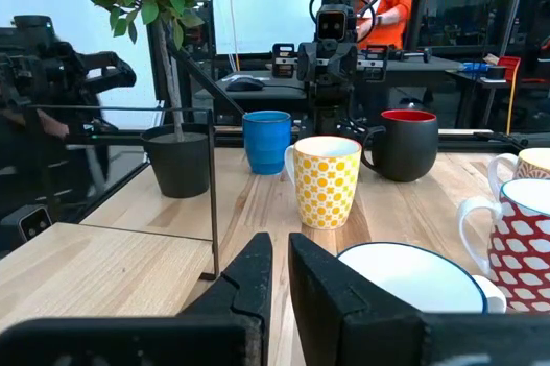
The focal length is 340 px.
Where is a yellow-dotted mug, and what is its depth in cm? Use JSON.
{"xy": [321, 157], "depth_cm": 39.7}
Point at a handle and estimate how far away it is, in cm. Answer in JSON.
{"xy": [477, 202], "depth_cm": 31.2}
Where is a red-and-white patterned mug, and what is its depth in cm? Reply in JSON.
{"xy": [530, 264], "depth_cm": 28.3}
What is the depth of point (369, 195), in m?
0.538
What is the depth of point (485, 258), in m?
0.381
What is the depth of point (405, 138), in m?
0.527
